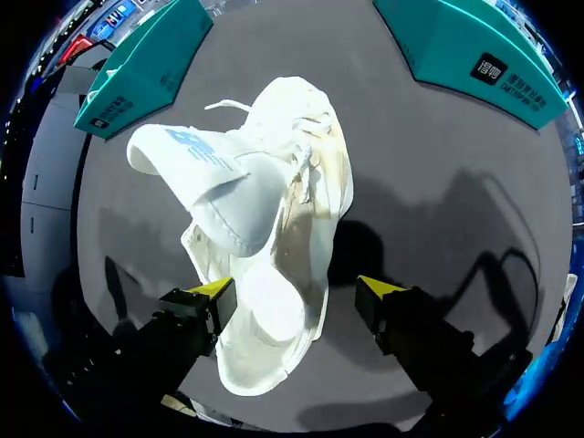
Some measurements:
Looking at this photo, what's the depth of the point at (210, 70)?
A) 5.7 centimetres
B) 26.1 centimetres
C) 12.2 centimetres
Answer:
B
How far apart are the point at (166, 98) and the point at (416, 90) in real space, point to point?
A) 41.2 centimetres
B) 146.2 centimetres
C) 77.6 centimetres
D) 21.9 centimetres
Answer:
A
Report the depth value at the point at (332, 105).
A) 13.3 centimetres
B) 8.5 centimetres
C) 20.9 centimetres
D) 32.7 centimetres
Answer:
C
What's the depth of the point at (222, 78) in this frame?
A) 25.1 centimetres
B) 12.7 centimetres
C) 17.8 centimetres
Answer:
A
Is distance camera to the point at (416, 90) smaller than 10 centimetres?
A) Yes
B) No
Answer:
B
Report the depth value at the point at (166, 98).
A) 72.5 centimetres
B) 15.1 centimetres
C) 43.0 centimetres
D) 25.5 centimetres
Answer:
D
